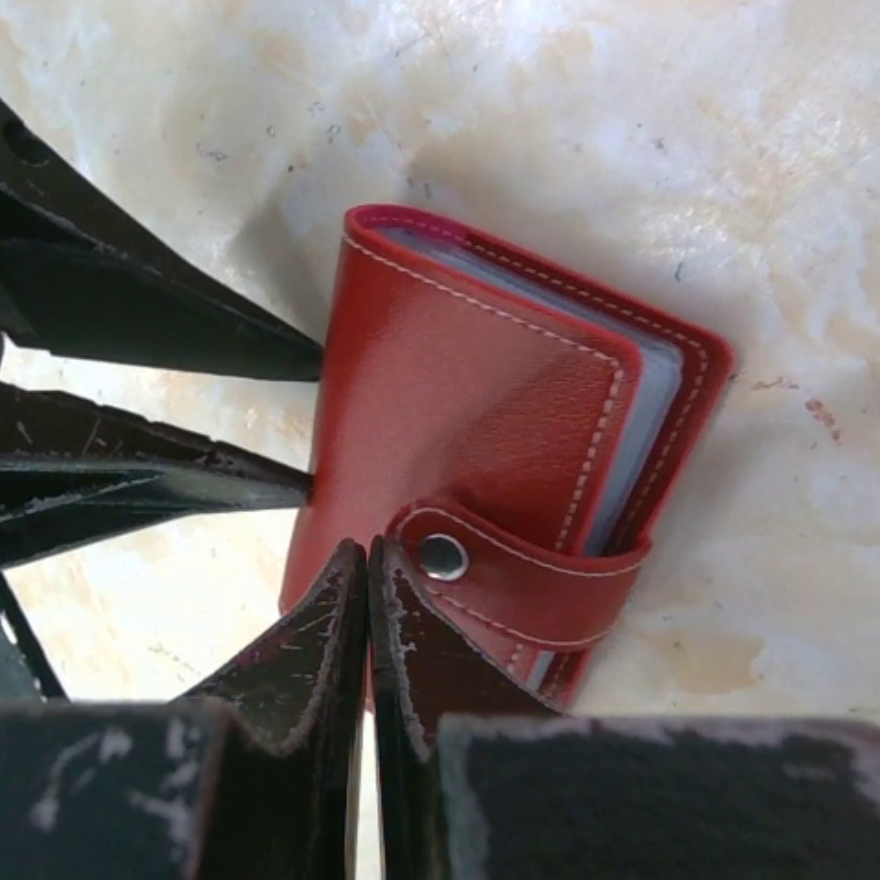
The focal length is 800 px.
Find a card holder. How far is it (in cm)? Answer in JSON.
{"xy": [523, 393], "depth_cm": 13.4}
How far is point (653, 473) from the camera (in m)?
0.14
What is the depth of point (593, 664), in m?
0.17
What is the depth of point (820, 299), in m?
0.13
